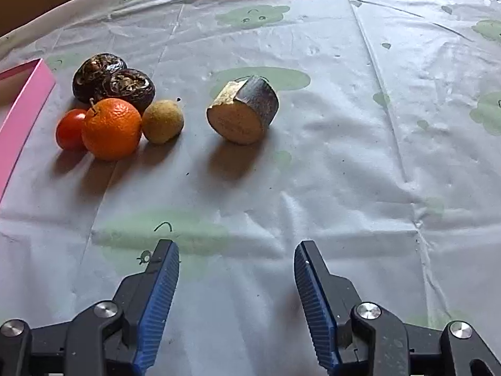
**In the camera image, which one lacks the other on its right side: the small tan round fruit seen at (163,120) or the cherry tomato seen at (69,129)? Return JSON.**
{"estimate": "the small tan round fruit"}

**If this photo were flipped vertically, top to bottom, would the cherry tomato seen at (69,129) be on the right or left side of the small tan round fruit seen at (163,120)? Return JSON.**
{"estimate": "left"}

